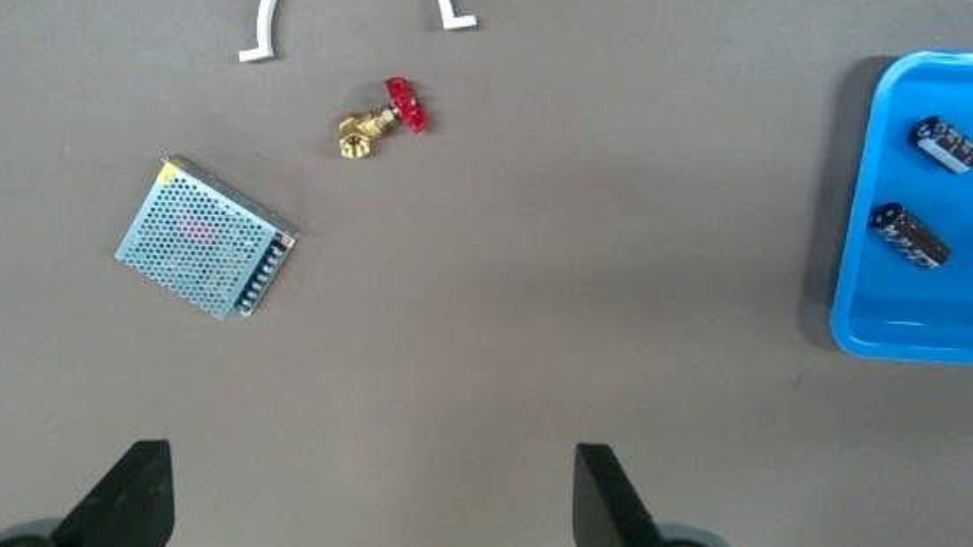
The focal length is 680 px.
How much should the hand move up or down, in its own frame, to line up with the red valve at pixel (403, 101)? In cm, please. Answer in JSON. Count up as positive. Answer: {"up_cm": 13}
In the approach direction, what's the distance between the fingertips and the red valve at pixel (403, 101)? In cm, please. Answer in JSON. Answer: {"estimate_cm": 40}
